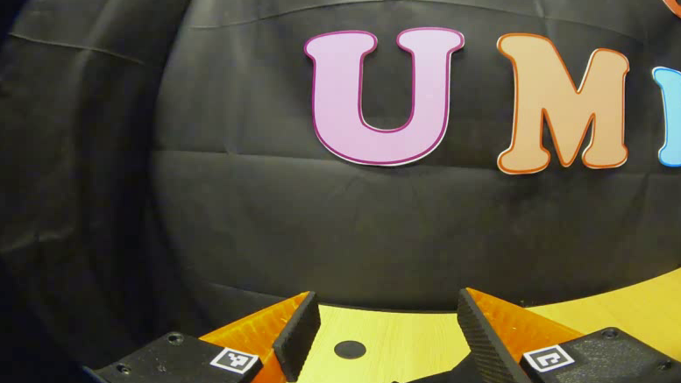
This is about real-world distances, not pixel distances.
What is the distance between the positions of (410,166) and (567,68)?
382mm

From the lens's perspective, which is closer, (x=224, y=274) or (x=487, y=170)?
(x=487, y=170)

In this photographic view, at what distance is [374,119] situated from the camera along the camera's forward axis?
1.550ft

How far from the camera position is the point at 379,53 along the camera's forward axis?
45.2 cm

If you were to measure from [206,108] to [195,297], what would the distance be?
1.788 feet

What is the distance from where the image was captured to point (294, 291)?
559 mm

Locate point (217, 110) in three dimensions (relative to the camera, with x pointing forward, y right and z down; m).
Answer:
(0.546, -0.277, -0.188)

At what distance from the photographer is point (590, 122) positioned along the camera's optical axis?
0.350m

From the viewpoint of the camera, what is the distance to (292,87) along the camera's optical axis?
0.504m

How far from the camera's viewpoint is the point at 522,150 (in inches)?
15.78

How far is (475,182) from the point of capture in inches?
17.16

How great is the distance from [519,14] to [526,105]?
0.229 metres

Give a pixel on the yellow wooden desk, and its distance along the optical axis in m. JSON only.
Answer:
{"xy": [392, 355], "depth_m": 0.371}

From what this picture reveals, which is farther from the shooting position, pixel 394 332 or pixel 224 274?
pixel 224 274

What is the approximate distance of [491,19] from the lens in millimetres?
374

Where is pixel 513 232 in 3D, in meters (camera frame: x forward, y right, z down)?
(0.434, 0.310, 0.096)

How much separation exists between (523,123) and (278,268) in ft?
1.873

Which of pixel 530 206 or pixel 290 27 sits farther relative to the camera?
pixel 290 27
